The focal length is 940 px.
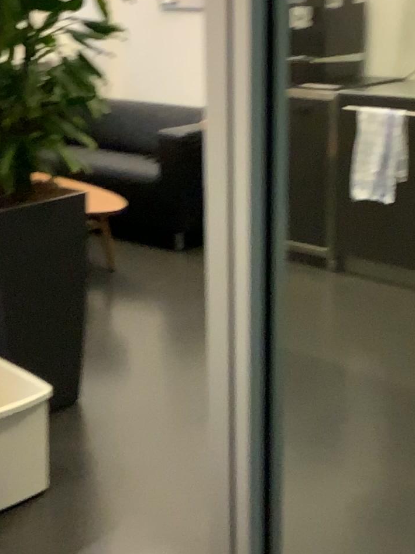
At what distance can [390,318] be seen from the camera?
13.0ft

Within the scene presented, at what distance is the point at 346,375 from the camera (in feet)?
11.2

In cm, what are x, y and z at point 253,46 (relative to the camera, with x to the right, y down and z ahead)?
(7, -33, 134)

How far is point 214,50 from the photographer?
4.46ft

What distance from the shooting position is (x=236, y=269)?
147 cm

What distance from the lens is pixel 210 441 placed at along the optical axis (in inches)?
114

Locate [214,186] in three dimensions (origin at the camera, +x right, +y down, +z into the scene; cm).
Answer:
(1, -14, 148)

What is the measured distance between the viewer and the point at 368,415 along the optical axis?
312cm

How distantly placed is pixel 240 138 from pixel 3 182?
1598 mm

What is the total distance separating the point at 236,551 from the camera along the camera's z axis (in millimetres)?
1625

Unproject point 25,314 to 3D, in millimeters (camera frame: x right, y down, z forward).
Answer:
(-583, 119, 3023)

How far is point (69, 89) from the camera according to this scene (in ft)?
9.21

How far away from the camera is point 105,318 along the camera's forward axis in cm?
405
